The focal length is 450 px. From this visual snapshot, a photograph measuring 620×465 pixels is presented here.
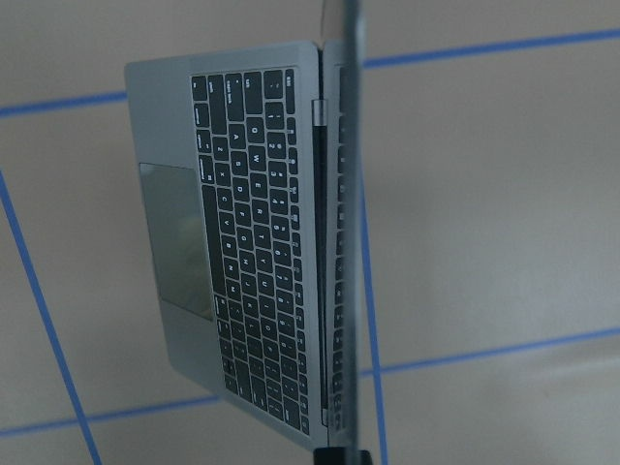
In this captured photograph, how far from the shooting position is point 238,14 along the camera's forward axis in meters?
0.464

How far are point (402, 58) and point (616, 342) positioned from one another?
46.9cm

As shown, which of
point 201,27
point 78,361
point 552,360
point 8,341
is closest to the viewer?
point 201,27

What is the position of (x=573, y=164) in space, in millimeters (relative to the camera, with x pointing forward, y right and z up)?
(531, 312, 83)

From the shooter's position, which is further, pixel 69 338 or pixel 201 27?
pixel 69 338

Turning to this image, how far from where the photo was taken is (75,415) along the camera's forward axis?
1.832ft

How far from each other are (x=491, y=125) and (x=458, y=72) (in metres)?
0.072

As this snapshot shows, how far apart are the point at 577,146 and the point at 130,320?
1.888 ft

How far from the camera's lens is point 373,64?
48.0 centimetres

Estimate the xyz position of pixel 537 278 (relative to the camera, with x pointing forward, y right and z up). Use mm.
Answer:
(571, 289, -56)

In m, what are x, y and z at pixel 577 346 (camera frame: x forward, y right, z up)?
(0.596, 0.356, -0.149)

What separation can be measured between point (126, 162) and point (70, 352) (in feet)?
0.839

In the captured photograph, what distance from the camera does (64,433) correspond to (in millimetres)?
563

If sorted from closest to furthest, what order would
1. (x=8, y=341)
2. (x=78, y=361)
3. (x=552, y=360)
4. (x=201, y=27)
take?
1. (x=201, y=27)
2. (x=8, y=341)
3. (x=78, y=361)
4. (x=552, y=360)

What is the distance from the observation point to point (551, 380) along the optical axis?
0.615 meters

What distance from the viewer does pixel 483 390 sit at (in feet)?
2.021

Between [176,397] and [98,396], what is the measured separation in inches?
4.17

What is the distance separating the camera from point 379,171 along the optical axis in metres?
0.520

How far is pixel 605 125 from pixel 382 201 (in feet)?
0.869

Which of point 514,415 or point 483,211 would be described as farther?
point 514,415

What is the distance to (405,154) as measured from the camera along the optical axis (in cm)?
51.6

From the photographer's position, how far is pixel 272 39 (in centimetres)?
46.7

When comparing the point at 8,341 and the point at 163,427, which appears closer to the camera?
the point at 8,341
